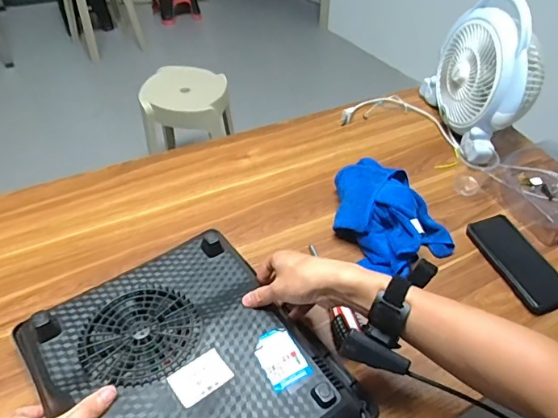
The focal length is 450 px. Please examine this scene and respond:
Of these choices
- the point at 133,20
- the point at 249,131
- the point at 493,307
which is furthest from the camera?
the point at 133,20

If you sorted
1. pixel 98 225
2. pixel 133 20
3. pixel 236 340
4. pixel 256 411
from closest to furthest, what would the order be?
1. pixel 256 411
2. pixel 236 340
3. pixel 98 225
4. pixel 133 20

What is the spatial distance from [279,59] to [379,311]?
222.2 cm

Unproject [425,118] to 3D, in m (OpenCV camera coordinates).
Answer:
(0.308, -0.191, 0.919)

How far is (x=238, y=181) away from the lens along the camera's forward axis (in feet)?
2.588

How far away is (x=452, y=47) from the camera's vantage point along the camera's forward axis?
86.8 centimetres

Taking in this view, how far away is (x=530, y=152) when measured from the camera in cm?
86.1

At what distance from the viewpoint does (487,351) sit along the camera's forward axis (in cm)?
39.1

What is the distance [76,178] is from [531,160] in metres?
0.841

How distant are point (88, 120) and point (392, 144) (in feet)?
7.145

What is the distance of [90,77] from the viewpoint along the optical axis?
255.9 centimetres

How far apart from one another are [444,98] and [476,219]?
0.945 feet

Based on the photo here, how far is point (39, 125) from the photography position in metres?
2.592

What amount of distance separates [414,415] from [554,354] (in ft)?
0.654

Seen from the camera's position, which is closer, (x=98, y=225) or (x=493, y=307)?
(x=493, y=307)

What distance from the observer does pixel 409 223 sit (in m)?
0.629

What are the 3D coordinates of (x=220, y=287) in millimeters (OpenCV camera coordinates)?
(-71, 98, 574)

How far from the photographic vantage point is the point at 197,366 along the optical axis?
1.607ft

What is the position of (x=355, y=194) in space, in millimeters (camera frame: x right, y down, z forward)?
(118, -23, 679)

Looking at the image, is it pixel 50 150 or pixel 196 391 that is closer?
pixel 196 391

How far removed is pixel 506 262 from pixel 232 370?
17.08 inches

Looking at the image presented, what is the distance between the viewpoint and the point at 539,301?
0.595 metres

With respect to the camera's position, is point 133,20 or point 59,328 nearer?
point 59,328
